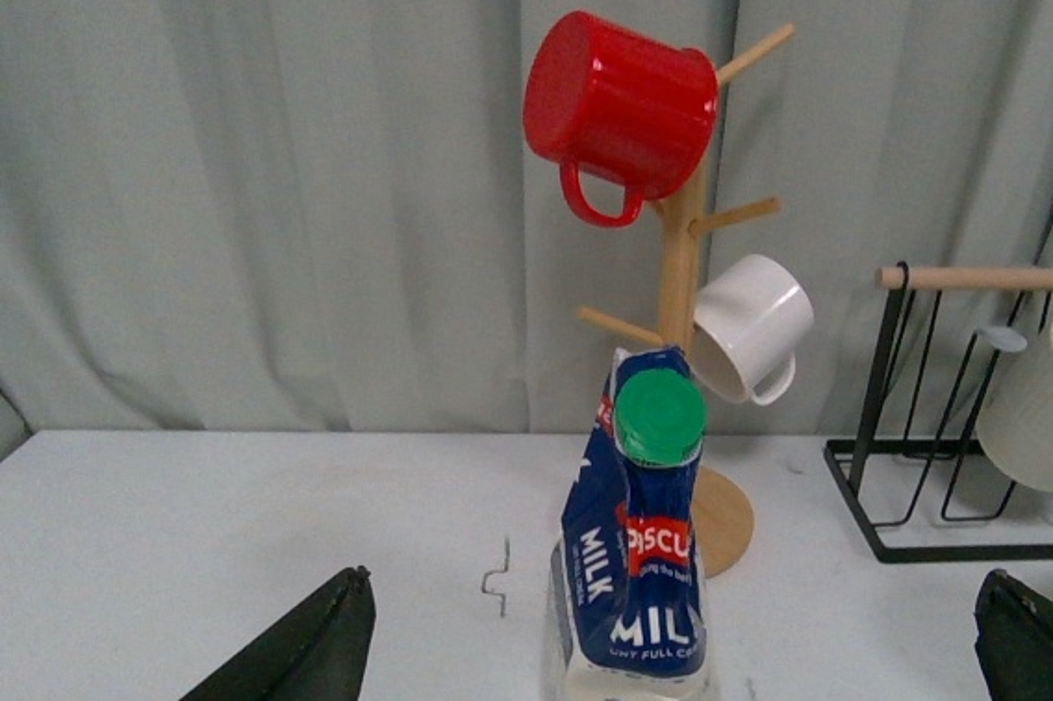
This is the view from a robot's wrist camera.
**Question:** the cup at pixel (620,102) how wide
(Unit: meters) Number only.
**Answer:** 0.089

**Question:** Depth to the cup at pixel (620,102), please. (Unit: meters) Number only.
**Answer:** 0.323

